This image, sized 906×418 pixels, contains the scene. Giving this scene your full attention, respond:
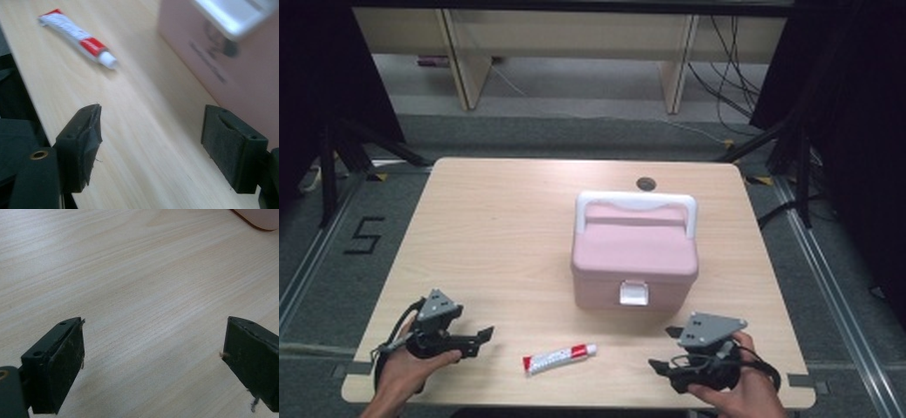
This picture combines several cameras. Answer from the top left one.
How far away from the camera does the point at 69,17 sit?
0.852 feet

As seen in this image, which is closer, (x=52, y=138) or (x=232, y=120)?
(x=232, y=120)

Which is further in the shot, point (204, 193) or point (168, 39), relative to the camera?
point (168, 39)

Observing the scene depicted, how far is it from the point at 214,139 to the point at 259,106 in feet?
0.339

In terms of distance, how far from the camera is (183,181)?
0.172 metres

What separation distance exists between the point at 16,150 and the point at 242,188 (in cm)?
28.6

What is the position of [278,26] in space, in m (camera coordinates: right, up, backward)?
(0.091, 0.051, -0.126)

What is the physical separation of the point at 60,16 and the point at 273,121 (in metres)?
0.268

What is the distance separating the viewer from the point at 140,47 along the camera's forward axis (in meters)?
0.243

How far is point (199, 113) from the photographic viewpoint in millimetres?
205

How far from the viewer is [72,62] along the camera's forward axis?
8.86 inches

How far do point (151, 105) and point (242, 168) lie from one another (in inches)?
5.43

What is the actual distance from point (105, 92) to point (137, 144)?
0.221 feet

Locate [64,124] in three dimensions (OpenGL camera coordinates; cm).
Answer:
(-7.6, -2.0, -19.0)

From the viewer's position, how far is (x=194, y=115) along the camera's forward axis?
20.3cm

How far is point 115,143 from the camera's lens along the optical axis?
0.184 meters

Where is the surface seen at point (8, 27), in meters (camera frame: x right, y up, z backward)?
(-0.175, 0.103, -0.246)

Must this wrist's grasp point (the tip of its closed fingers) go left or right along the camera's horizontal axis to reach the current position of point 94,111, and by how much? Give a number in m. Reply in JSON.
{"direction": "left", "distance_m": 0.027}

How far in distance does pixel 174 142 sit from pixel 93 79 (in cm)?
11.2

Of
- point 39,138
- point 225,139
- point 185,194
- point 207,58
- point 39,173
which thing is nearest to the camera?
point 39,173

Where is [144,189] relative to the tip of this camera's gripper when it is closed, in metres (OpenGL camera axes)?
(-0.001, -0.069, -0.055)

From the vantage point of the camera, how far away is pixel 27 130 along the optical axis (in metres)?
0.277

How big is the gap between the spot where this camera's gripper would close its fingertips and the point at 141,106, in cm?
9.2

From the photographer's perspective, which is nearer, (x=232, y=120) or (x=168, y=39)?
(x=232, y=120)

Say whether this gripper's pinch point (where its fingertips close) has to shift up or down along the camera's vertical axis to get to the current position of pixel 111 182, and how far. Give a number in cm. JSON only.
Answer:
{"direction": "down", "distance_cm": 6.3}

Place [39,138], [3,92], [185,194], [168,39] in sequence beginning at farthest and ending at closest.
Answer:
[3,92]
[39,138]
[168,39]
[185,194]

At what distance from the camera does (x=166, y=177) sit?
173 millimetres
